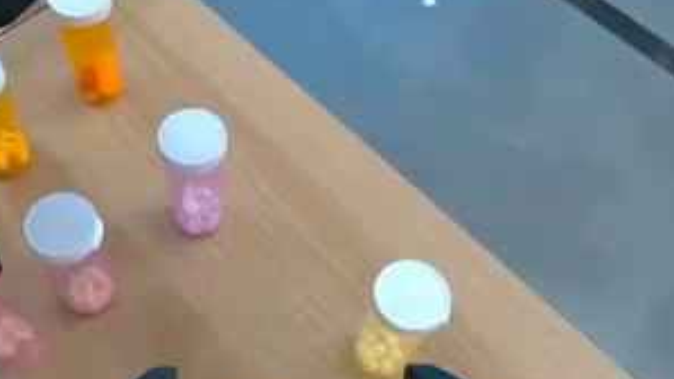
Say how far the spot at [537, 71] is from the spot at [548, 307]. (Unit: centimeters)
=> approx 153.6 centimeters
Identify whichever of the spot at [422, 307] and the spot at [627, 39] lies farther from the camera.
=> I think the spot at [627, 39].
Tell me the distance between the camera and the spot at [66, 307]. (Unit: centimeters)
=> Roughly 29.7 centimeters from the viewpoint.
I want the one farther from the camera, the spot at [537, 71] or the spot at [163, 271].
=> Farther: the spot at [537, 71]
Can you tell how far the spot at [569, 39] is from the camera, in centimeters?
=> Looks like 185.0 centimeters.
